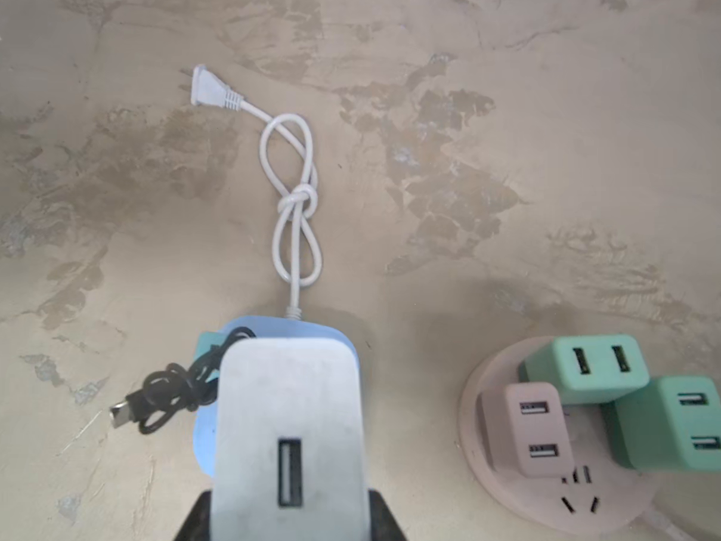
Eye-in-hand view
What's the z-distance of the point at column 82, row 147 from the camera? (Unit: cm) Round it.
33 cm
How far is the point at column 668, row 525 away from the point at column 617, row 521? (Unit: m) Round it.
0.05 m
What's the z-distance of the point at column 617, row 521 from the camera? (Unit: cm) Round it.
24 cm
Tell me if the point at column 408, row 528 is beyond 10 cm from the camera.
yep
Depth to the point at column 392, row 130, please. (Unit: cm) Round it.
35 cm
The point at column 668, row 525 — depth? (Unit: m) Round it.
0.26 m
